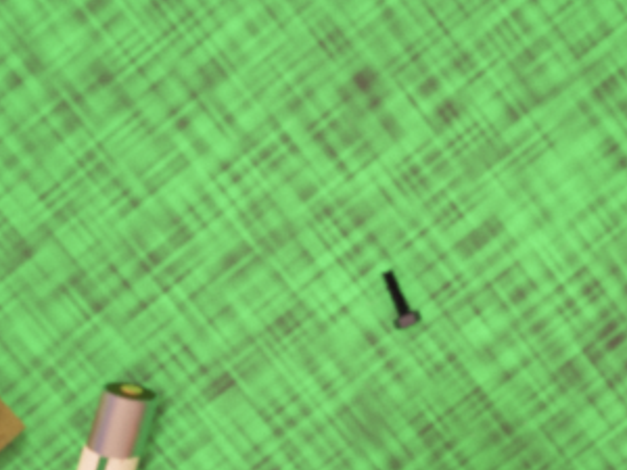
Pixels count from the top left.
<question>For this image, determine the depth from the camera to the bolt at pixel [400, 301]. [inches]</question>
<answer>11.8 inches.</answer>
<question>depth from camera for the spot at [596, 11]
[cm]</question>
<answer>29.9 centimeters.</answer>
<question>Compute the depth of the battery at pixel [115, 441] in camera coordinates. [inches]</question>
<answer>11.8 inches.</answer>
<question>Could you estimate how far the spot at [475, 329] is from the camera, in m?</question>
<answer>0.303 meters.</answer>
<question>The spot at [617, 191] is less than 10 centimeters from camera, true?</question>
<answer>Nope.</answer>
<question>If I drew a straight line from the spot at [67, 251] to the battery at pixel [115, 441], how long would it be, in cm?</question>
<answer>9.7 centimeters.</answer>
